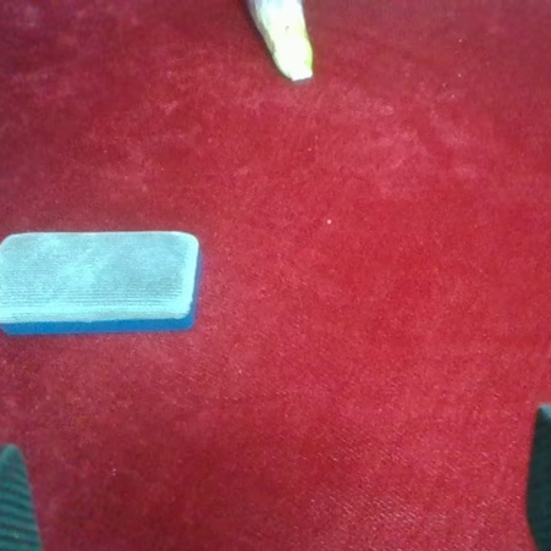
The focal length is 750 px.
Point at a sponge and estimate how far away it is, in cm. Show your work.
Pixel: (93, 281)
Edge pixels: (91, 233), (92, 333)
Size in the image = sqrt((92 - 91)^2 + (333 - 233)^2) = 100 px
Actual size: about 5.5 cm
Distance = focal length * actual size / size in the image = 750 * 5.5 / 100 = 41.2 cm
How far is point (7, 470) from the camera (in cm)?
9.9
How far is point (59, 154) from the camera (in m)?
0.466
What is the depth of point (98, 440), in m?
0.368
